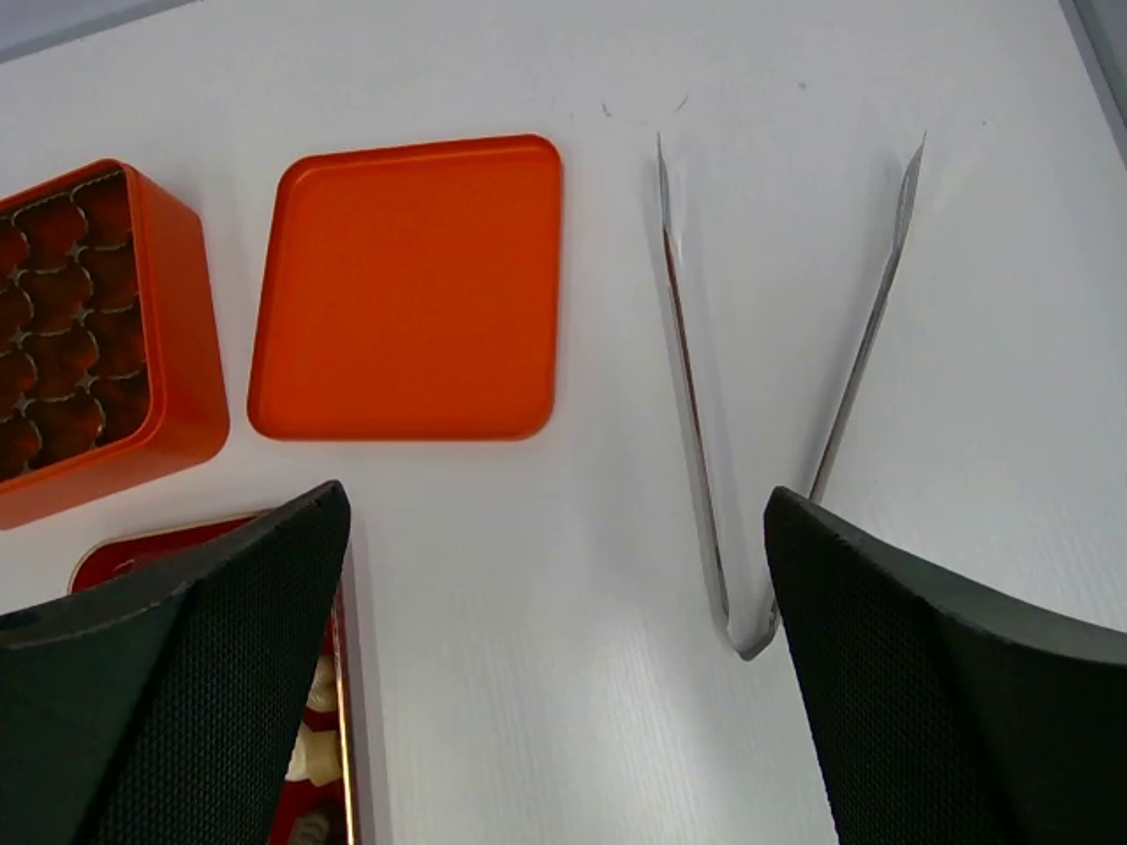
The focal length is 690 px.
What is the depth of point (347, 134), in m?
0.448
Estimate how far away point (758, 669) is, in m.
0.331
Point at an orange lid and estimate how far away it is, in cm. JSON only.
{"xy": [412, 280], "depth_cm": 41.2}
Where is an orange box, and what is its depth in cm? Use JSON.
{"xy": [111, 374], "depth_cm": 39.0}
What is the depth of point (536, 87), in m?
0.428
